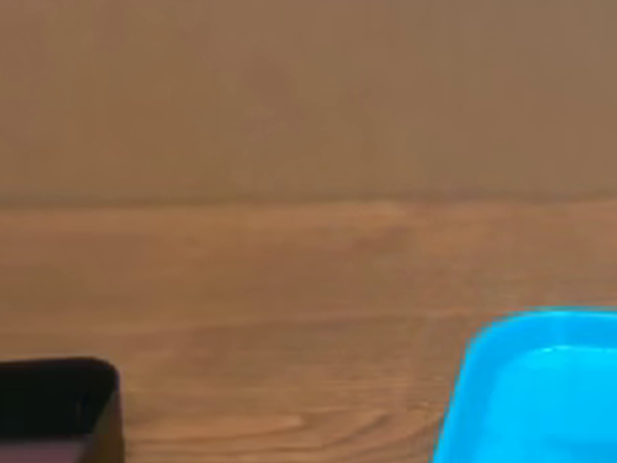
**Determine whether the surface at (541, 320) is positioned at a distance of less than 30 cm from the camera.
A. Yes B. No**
B

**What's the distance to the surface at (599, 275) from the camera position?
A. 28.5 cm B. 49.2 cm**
B

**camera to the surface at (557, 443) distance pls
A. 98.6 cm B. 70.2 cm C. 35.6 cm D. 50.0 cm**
C

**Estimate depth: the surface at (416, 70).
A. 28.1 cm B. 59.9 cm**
B

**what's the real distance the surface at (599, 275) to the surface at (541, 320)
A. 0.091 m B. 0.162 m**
A

